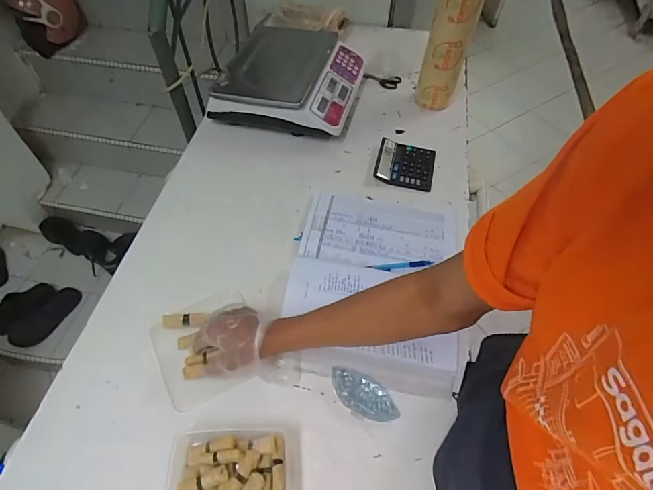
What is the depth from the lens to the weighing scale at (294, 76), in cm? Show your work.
Edge pixels: (226, 66), (355, 98)
Actual size across the view ≈ 33.4 cm
Size in pixels = √((355 - 226)² + (98 - 66)²) = 133 px
Focal length ≈ 400 px
Distance from the camera = focal length · actual size / size in pixels = 400 · 33.4 / 133 = 100.5 cm
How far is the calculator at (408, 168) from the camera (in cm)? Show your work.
Edge pixels: (377, 157), (433, 171)
Actual size across the view ≈ 13.4 cm
Size in pixels = √((433 - 377)² + (171 - 157)²) = 58 px
Distance from the camera = focal length · actual size / size in pixels = 400 · 13.4 / 58 = 92.4 cm
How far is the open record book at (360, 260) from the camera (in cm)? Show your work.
Edge pixels: (384, 201), (384, 387)
Actual size across the view ≈ 34.2 cm
Size in pixels = 387 - 201 = 186 px
Distance from the camera = focal length · actual size / size in pixels = 400 · 34.2 / 186 = 73.5 cm
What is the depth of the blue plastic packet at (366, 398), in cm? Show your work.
Edge pixels: (332, 369), (399, 417)
Actual size across the view ≈ 12.9 cm
Size in pixels = √((399 - 332)² + (417 - 369)²) = 82 px
Distance from the camera = focal length · actual size / size in pixels = 400 · 12.9 / 82 = 62.9 cm
